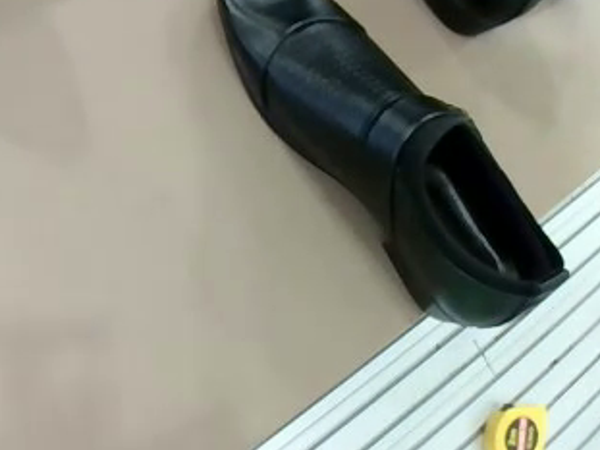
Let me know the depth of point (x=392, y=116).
14.6 inches
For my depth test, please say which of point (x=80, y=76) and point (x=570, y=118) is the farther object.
point (x=570, y=118)
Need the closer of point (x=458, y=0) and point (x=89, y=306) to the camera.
point (x=89, y=306)
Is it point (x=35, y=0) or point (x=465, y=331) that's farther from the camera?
point (x=465, y=331)
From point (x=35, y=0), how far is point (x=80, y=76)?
2.3 inches
